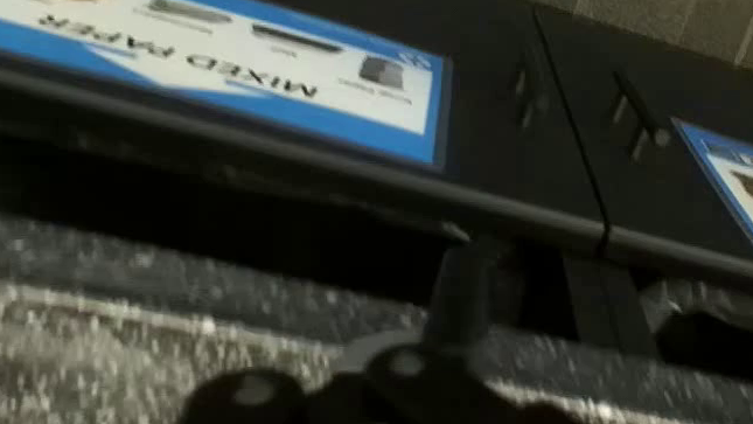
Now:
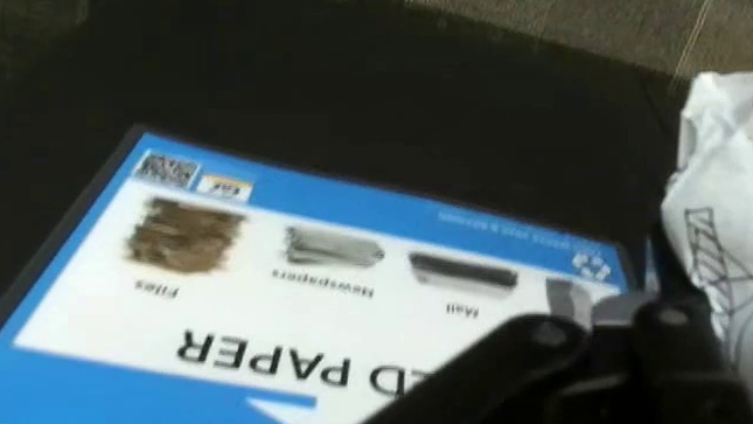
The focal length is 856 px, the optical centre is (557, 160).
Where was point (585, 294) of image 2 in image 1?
[399, 68]
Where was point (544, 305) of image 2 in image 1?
[358, 64]
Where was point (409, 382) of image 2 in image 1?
[219, 66]
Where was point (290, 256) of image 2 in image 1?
[151, 7]
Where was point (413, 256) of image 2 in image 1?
[256, 26]
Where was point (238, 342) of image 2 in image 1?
[87, 26]
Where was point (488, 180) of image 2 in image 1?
[349, 15]
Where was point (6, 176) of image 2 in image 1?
out of view
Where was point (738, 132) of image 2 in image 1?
moved
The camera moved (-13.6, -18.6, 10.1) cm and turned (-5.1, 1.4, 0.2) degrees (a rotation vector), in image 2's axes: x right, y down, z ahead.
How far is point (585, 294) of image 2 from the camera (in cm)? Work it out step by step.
In image 1: (399, 68)
Lens distortion: small
With the camera's turn undone = (399, 68) rotated by (5.1, -1.4, -0.2) degrees = (374, -10)
Disparity in y = -10 − 294 = -304 px
Pixels from centre = -10 − 160 = -170 px
Depth = (focal length × move down − pixels from centre × move ahead) / disparity = (856 × (-18.6) − (-170) × 10.1) / (-304) = (-15921.6 − (-1717)) / (-304) = -14204.6 / (-304) = 46.7 cm
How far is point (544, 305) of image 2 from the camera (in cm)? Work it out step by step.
In image 1: (358, 64)
Lens distortion: small
With the camera's turn undone = (358, 64) rotated by (5.1, -1.4, -0.2) degrees = (332, -14)
Disparity in y = -14 − 305 = -319 px
Pixels from centre = -14 − 160 = -174 px
Depth = (focal length × move down − pixels from centre × move ahead) / disparity = (856 × (-18.6) − (-174) × 10.1) / (-319) = (-15921.6 − (-1757.4)) / (-319) = -14164.2 / (-319) = 44.4 cm
